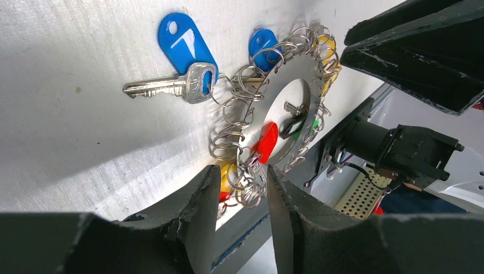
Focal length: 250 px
- Were the photo printed and hung upside down on a wall, which of the blue tag at pixel 184,47 or the red tag at pixel 267,141 would be seen nearer the ceiling?
- the red tag
- With x set to the red tag at pixel 267,141's center column, would img[:, :x] contain the blue tag at pixel 184,47's center?
- yes
- If someone viewed this photo upside down, would the blue tag at pixel 184,47 look higher than the red tag at pixel 267,141 to them?
- no
- If the gripper were directly over the blue tag at pixel 184,47 but should be over the red tag at pixel 267,141, which way should it shift to correct the error, right or left?
- right
- Suppose a cable pulls the red tag at pixel 267,141 and the blue tag at pixel 184,47 toward the lens at the same speed. Does the blue tag at pixel 184,47 arrive first?
- yes
- If the camera focused exactly on the red tag at pixel 267,141, would the blue tag at pixel 184,47 be blurred because it lies in front of the focus or behind the focus?
- in front of the focus
